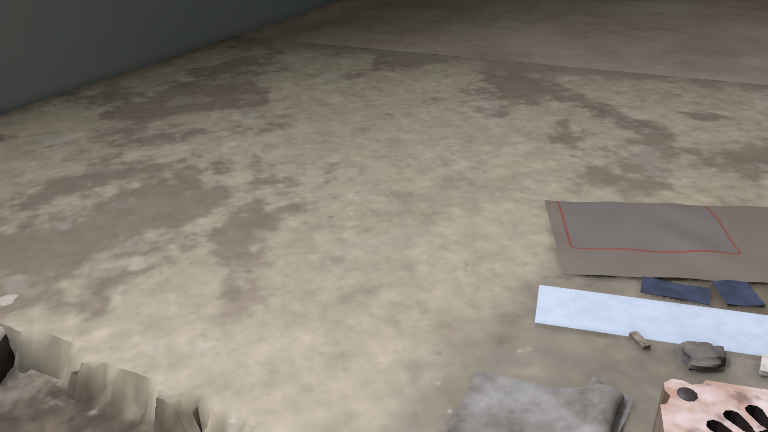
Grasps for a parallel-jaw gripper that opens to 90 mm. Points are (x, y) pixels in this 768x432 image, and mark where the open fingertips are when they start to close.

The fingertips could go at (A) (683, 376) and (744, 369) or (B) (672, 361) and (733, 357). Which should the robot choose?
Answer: B

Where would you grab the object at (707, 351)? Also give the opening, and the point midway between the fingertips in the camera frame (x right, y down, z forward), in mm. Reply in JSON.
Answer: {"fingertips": [[665, 356], [736, 359]], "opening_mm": 57, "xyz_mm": [264, 119, 533]}

